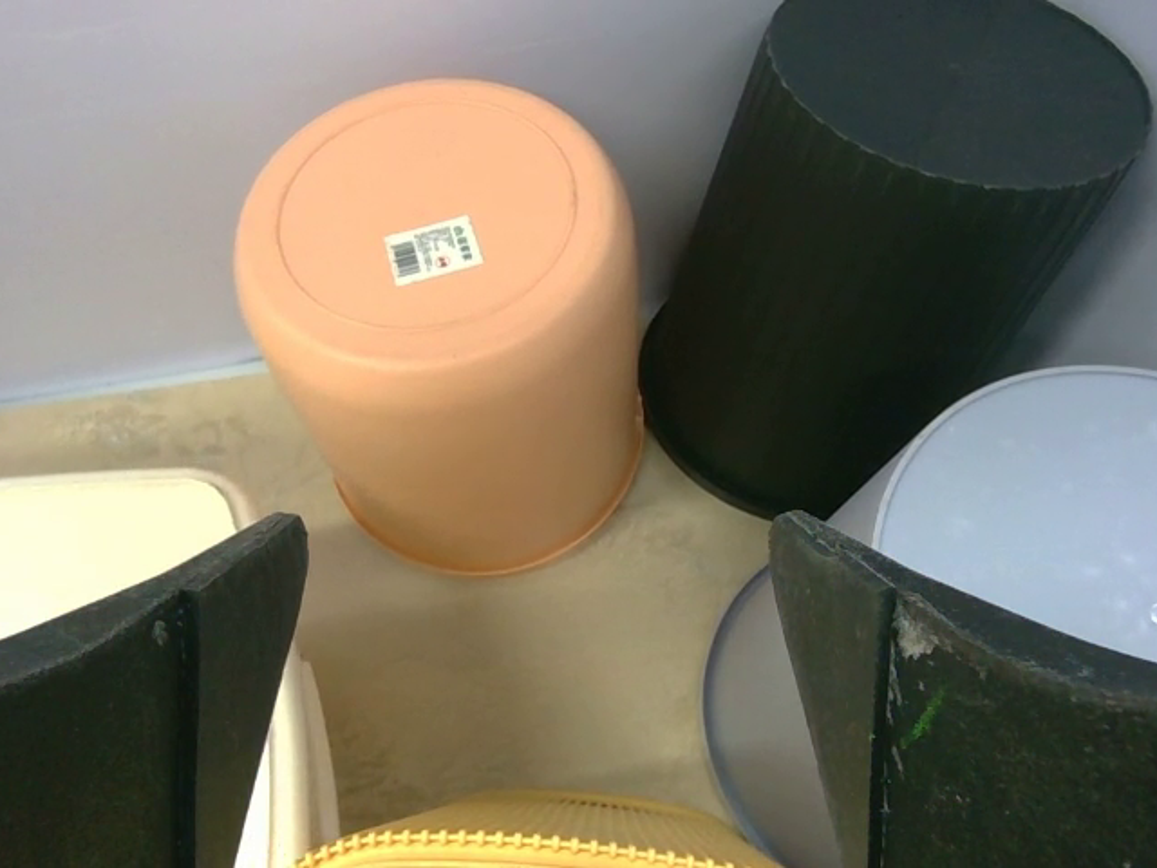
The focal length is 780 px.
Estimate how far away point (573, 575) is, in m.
0.55
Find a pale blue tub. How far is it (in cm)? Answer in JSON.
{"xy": [1083, 525], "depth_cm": 27.1}
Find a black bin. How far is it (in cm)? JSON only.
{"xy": [884, 237], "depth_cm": 36.1}
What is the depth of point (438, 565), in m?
0.54
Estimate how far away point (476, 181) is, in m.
0.39
